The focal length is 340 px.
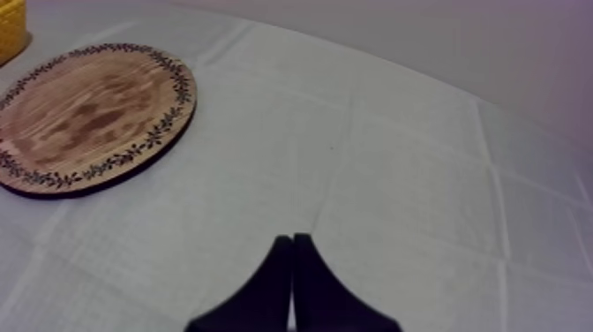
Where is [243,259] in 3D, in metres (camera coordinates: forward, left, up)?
(0.278, 0.053, -0.077)

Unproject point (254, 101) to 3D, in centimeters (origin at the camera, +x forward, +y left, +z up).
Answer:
(43.2, 6.6, 8.4)

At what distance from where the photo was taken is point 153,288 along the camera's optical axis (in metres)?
0.240

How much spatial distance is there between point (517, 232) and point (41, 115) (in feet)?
2.006

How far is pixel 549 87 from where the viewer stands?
552 millimetres

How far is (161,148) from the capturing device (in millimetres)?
329

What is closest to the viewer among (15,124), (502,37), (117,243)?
(117,243)

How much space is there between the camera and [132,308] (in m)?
0.223

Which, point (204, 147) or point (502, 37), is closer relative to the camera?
point (204, 147)

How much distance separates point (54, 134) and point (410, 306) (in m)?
0.415

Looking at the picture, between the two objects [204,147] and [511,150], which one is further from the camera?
[511,150]

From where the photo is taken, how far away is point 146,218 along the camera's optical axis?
0.281 m

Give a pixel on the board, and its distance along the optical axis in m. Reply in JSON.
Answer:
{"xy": [87, 115], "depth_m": 0.344}

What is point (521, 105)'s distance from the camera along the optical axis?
586mm

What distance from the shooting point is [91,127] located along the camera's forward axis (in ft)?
1.092

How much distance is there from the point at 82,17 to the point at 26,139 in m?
0.347

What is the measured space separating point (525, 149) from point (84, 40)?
2.544ft

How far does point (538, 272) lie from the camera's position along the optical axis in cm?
33.1
